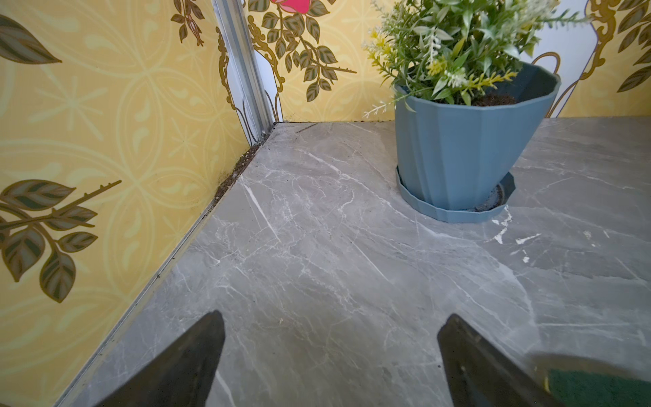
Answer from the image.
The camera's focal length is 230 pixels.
How far is the potted plant beyond where the jaws currently end, along the gripper axis? Tell me briefly.
5.3 in from the fingertips.
Which way and how far, horizontally and vertically, to line the fingers up with the potted plant? Answer in a sentence.
That's 4.6 in to the right and 2.8 in up.
